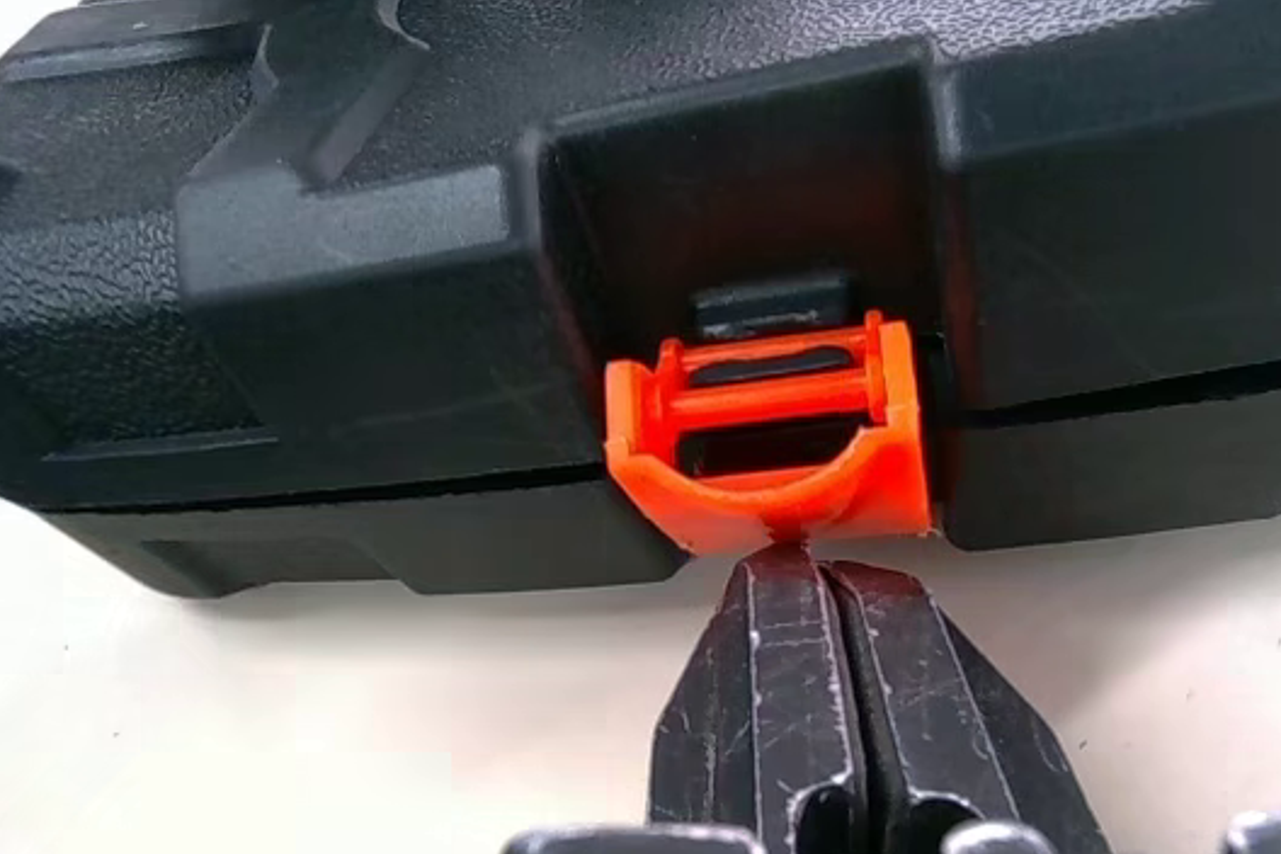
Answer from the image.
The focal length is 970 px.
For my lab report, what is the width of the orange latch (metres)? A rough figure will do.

0.02 m

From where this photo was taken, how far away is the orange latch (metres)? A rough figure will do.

0.09 m

